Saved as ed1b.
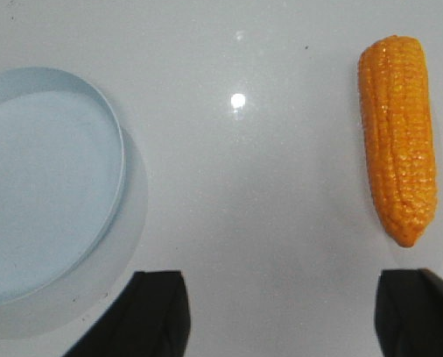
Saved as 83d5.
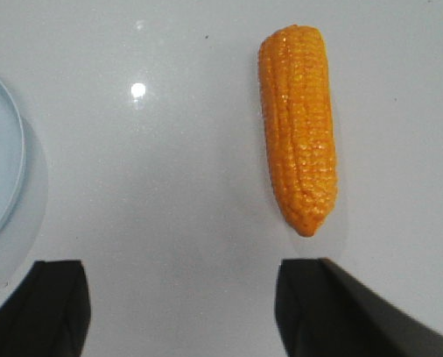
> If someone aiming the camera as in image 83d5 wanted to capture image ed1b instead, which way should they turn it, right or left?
Left
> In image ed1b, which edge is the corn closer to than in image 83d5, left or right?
Right
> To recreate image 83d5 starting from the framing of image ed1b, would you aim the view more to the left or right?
Right
